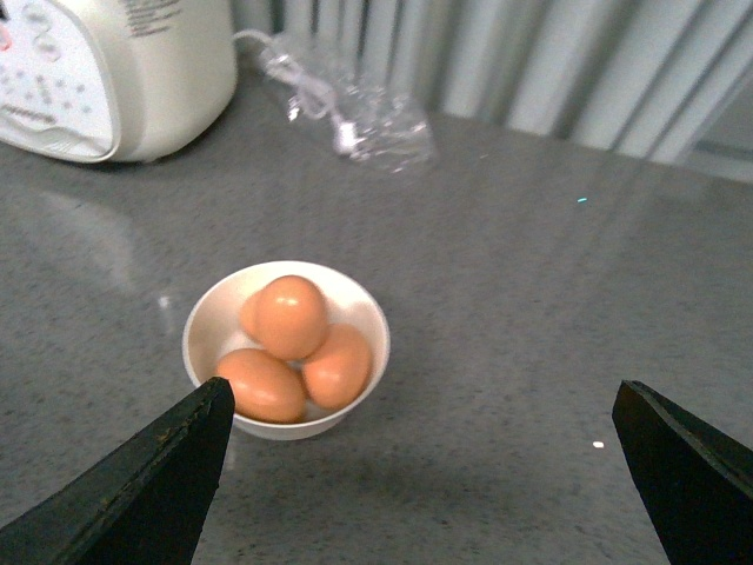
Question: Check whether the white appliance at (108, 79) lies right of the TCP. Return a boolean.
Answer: False

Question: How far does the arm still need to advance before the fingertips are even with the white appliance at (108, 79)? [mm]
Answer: Approximately 291 mm.

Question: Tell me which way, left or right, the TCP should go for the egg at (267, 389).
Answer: From what I can see, left.

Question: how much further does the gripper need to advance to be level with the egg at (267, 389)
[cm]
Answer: Looks like 12.0 cm.

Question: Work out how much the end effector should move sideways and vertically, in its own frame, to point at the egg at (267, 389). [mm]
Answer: Aligning the claw with the egg at (267, 389) in the gripper frame takes 69 mm left and 108 mm down.

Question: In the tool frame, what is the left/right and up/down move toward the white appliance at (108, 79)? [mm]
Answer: It's 204 mm left and 32 mm up in the gripper's frame.

